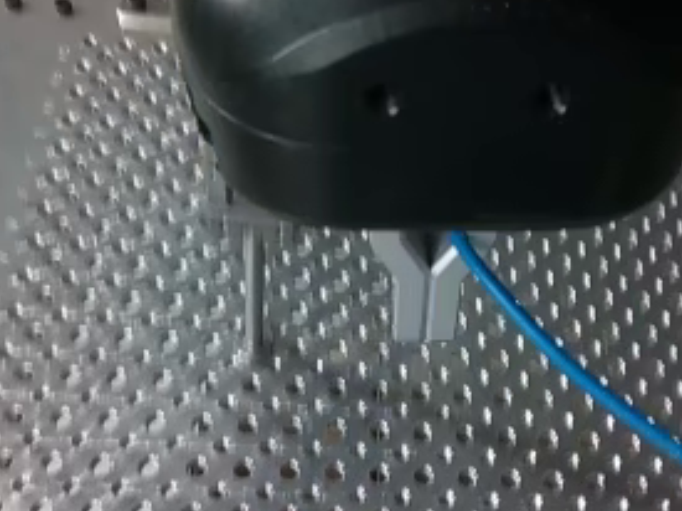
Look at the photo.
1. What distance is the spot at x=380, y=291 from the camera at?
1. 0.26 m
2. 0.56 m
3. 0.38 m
3
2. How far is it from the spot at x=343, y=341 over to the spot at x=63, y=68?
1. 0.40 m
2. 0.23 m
2
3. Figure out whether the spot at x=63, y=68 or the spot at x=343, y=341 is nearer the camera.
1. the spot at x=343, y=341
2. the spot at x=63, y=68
1
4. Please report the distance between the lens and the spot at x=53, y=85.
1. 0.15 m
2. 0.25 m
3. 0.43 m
3
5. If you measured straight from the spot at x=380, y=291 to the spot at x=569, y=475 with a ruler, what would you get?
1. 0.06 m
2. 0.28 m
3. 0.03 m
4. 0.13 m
4
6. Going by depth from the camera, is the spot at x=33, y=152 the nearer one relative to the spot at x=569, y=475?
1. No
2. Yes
1
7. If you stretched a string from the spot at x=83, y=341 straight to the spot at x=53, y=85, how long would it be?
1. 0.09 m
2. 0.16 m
2
